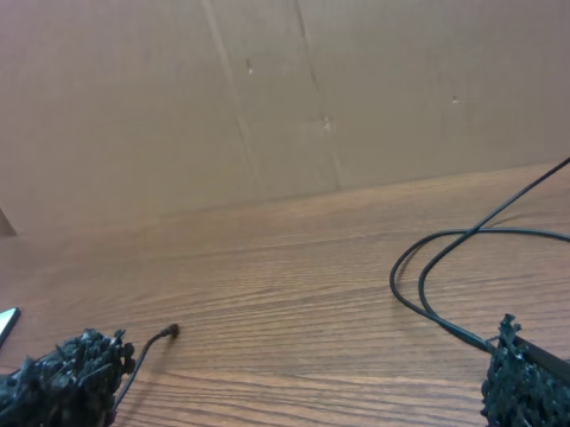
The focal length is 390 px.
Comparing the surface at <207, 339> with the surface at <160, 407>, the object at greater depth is the surface at <207, 339>.
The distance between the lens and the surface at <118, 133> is 73.8 cm.
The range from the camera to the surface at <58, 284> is 64.4 cm.
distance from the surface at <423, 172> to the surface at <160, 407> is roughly 47.6 cm
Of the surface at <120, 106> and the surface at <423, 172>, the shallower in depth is the surface at <423, 172>.
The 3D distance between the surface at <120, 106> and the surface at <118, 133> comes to 5.5 cm.
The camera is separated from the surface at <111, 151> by 76.2 cm.
